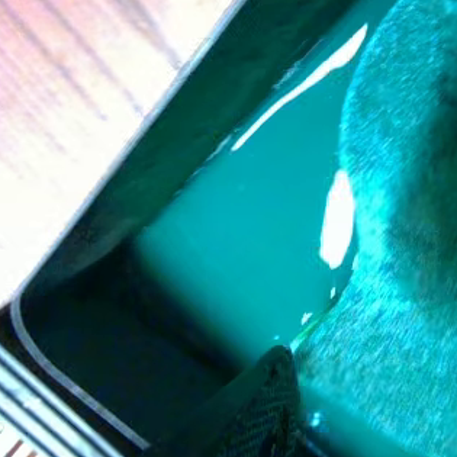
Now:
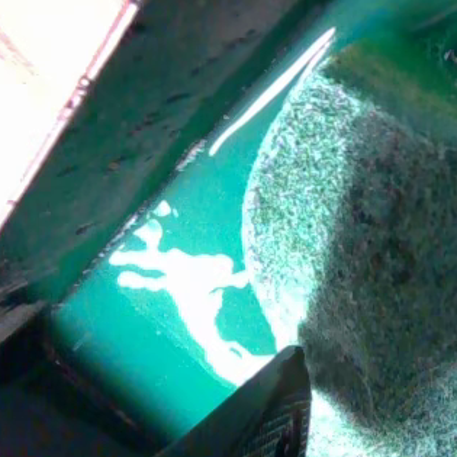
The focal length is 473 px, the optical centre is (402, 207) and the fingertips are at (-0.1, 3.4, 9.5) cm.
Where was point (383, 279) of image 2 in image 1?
out of view
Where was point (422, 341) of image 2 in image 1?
out of view
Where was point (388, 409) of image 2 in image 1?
[449, 282]
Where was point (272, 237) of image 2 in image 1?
[368, 127]
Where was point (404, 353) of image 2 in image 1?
out of view
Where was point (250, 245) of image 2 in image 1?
[347, 139]
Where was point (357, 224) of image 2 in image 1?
[441, 106]
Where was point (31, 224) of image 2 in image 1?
[166, 126]
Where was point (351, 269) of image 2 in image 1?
[433, 146]
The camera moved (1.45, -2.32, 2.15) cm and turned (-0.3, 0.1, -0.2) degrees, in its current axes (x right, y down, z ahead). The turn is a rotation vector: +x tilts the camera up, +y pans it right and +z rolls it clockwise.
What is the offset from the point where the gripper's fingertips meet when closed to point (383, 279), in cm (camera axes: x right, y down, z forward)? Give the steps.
Same point in image 1: out of view, so can't triangulate
Estimated depth ≈ 7.9 cm
Right of the camera = (x - centre x) × depth / focal length = (383 - 402) × 7.9 / 473 = -0.3 cm
Down from the camera = (y - centre y) × depth / focal length = (279 - 207) × 7.9 / 473 = 1.2 cm
From the fingertips = (right, down, depth) - fingertips = (-0.3, 1.2, 7.9) - (-0.1, 3.4, 9.5) = (-0.2, -2.2, -1.6) cm
Between the fingers? no
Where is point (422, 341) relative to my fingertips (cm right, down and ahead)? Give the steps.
Same point in image 1: out of view, so can't triangulate
Estimated depth ≈ 8.1 cm
Right of the camera = (x - centre x) × depth / focal length = (422 - 402) × 8.1 / 473 = 0.3 cm
Down from the camera = (y - centre y) × depth / focal length = (341 - 207) × 8.1 / 473 = 2.3 cm
From the fingertips = (right, down, depth) - fingertips = (0.3, 2.3, 8.1) - (-0.1, 3.4, 9.5) = (0.4, -1.1, -1.4) cm
Between the fingers? maybe
